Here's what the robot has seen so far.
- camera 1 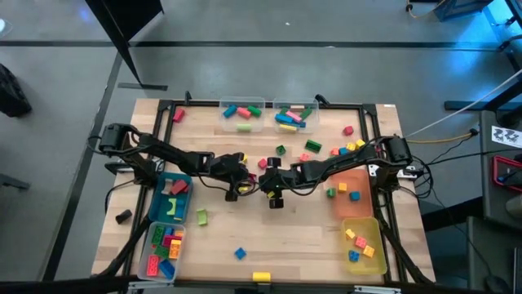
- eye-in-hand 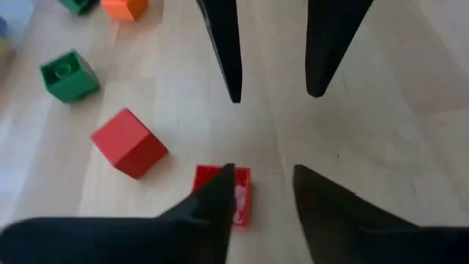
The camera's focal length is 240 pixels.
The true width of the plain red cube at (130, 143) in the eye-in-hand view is 4.0 cm.
